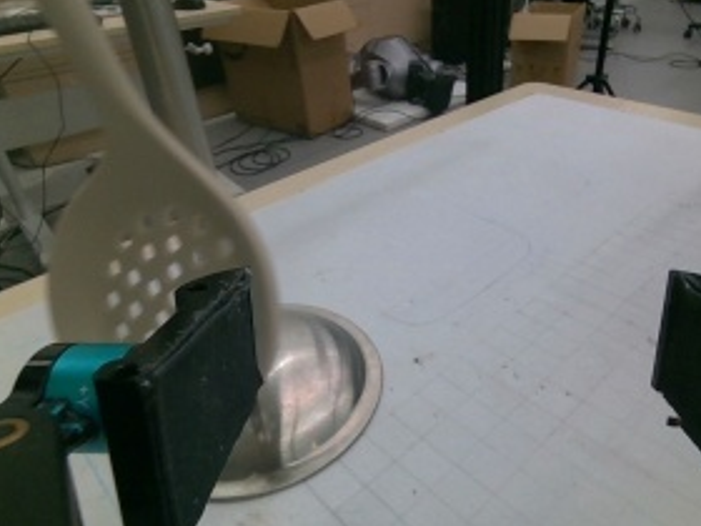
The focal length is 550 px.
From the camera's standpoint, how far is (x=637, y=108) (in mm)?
695

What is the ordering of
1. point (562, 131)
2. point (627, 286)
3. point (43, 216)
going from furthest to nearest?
point (43, 216) > point (562, 131) > point (627, 286)

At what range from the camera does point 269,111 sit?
255.3 cm

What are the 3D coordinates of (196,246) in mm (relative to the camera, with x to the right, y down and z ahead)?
(-50, -5, 186)

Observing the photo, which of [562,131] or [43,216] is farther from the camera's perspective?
[43,216]

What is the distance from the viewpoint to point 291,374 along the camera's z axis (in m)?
0.321

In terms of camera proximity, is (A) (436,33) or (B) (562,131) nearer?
(B) (562,131)

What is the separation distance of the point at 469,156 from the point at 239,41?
6.521 feet

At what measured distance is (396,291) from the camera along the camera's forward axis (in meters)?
0.386

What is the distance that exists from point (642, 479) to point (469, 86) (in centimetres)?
148.7

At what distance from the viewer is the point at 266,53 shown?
7.753 feet

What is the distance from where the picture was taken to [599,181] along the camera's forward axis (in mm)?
498

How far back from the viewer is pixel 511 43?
2670mm

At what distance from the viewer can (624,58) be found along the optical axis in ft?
10.441

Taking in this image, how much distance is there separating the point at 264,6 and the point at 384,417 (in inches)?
99.12

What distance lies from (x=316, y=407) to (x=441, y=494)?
84mm

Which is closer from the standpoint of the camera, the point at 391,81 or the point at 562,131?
the point at 562,131

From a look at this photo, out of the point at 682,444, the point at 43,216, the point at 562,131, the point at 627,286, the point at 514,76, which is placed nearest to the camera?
the point at 682,444

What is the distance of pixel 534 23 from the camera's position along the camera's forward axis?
2.596 metres

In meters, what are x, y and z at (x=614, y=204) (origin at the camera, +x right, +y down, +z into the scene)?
(0.233, -0.052, 0.460)

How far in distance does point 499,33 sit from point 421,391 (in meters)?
1.443

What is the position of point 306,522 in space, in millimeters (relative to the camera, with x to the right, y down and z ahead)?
(-20, 118, 248)

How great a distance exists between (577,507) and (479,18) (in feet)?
4.935
